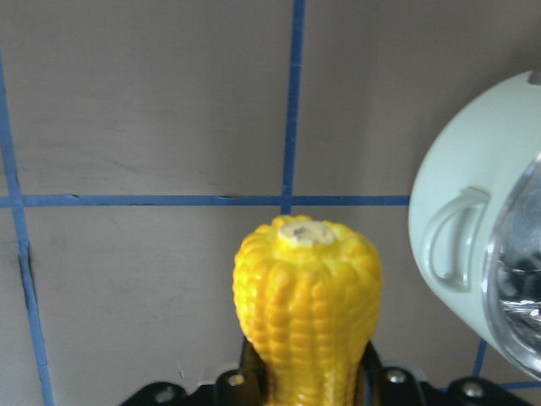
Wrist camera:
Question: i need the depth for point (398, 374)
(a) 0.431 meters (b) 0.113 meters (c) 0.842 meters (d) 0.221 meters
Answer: b

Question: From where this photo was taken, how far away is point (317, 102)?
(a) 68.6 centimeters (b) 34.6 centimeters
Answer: b

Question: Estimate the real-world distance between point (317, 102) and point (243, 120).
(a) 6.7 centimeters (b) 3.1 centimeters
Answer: a

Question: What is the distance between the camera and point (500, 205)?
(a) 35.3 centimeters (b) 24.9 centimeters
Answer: b

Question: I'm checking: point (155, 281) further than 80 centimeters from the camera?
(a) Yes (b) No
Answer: b

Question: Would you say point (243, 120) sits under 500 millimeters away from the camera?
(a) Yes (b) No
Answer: a

